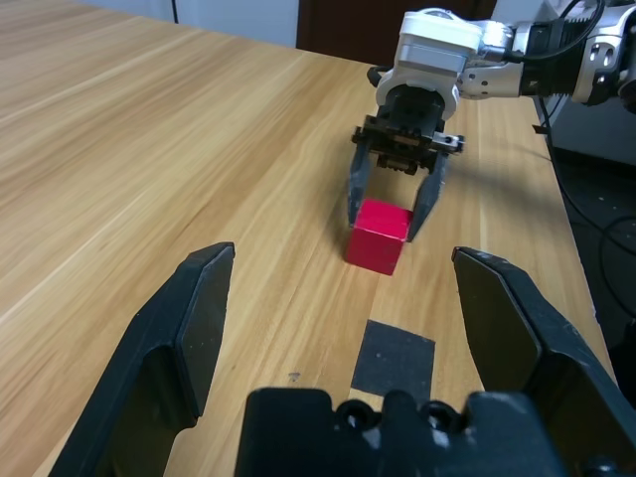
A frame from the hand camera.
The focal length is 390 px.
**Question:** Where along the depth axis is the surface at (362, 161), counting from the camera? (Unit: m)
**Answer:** 0.319

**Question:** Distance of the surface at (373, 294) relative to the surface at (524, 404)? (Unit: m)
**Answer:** 0.243

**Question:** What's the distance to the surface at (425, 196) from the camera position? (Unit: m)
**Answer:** 0.314

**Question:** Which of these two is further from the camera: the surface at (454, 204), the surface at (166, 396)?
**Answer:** surface at (454, 204)

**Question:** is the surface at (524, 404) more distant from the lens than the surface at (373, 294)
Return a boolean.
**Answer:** false

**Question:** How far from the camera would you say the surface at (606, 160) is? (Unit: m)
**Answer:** 1.796

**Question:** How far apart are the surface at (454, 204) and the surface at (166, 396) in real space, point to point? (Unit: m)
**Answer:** 0.378

